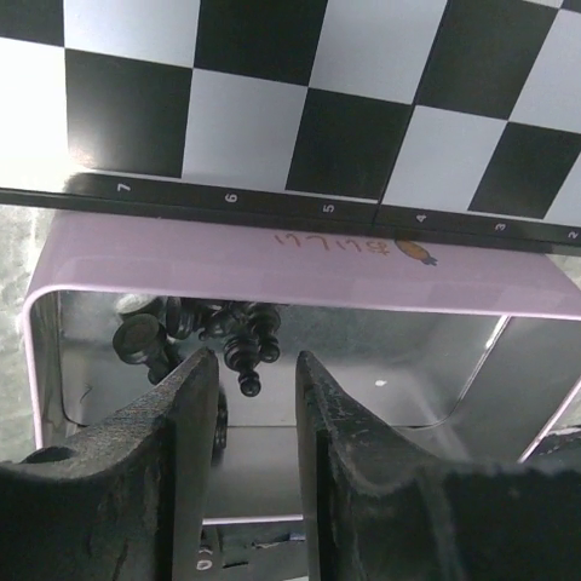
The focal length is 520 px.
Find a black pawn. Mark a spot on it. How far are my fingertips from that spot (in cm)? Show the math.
Where the fingertips would meet: pixel (255, 355), depth ≈ 14.9 cm
Black pawn: pixel (141, 339), depth ≈ 19.2 cm
Ahead = object depth - fingertip depth = 19.2 - 14.9 = 4.3 cm
Right of the fingertips ≈ -4.4 cm
Down from the fingertips ≈ -0.1 cm
Total distance = √(ahead² + right² + down²) = √(4.3² + (-4.4)² + (-0.1)²) = 6.2 cm
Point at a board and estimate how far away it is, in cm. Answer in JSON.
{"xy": [465, 121], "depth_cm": 15.7}
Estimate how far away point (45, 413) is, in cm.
17.0
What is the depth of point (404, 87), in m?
0.15
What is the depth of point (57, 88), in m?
0.13
